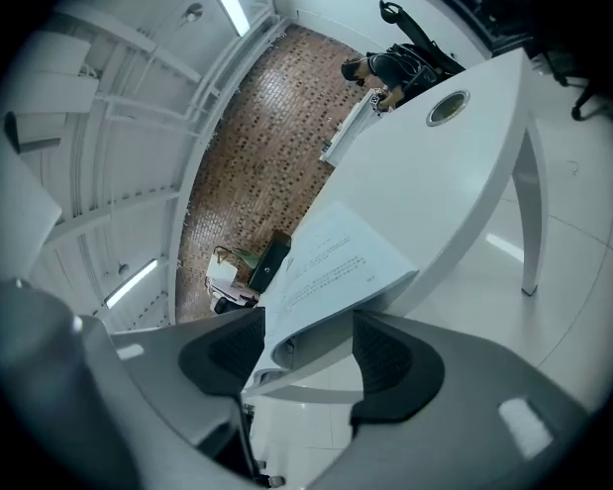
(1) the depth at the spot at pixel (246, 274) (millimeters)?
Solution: approx. 2818mm
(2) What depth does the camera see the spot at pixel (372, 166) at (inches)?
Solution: approx. 8.2in
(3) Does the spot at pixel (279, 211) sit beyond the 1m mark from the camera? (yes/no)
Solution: yes
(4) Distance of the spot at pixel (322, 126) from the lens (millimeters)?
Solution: approx. 1705mm
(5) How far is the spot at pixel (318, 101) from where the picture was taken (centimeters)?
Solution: approx. 154.2cm
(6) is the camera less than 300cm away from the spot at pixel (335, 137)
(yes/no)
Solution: yes
